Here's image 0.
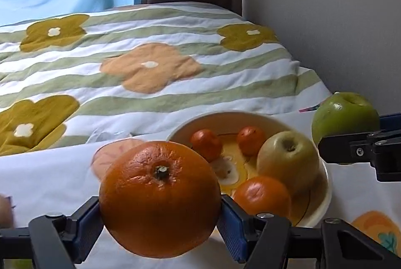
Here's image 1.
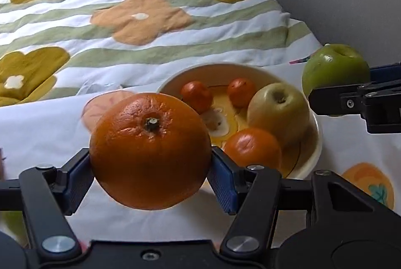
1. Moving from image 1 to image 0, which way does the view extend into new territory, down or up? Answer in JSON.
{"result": "up"}
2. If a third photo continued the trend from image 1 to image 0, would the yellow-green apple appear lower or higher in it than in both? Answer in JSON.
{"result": "lower"}
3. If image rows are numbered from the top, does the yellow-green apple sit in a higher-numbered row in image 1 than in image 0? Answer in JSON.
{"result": "no"}
